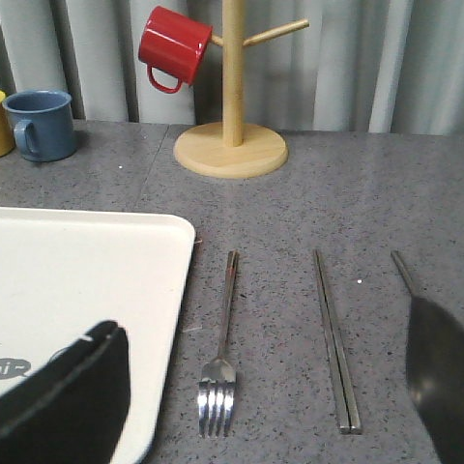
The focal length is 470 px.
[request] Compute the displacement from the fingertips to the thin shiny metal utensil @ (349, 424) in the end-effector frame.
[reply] right 5.2 centimetres / down 16.0 centimetres / forward 14.5 centimetres
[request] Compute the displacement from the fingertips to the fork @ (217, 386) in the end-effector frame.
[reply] left 3.5 centimetres / down 15.0 centimetres / forward 16.9 centimetres
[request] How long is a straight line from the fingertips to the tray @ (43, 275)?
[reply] about 35.3 centimetres
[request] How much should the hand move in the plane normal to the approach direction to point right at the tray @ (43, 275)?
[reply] left 19.3 centimetres / down 11.8 centimetres
